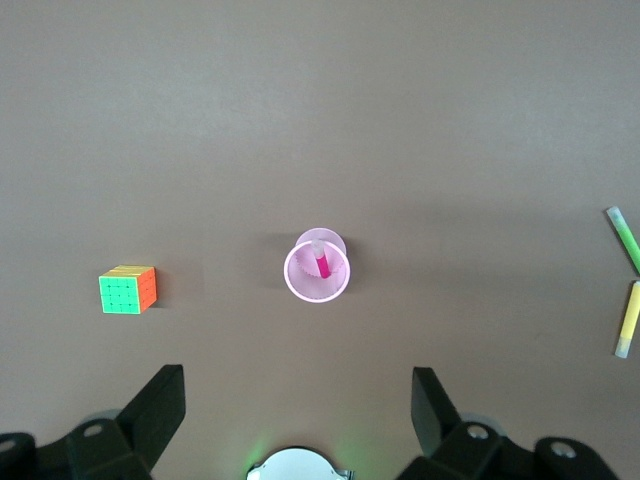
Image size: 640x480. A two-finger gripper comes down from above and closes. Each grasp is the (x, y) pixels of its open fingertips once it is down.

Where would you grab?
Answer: [[145, 266], [148, 311]]

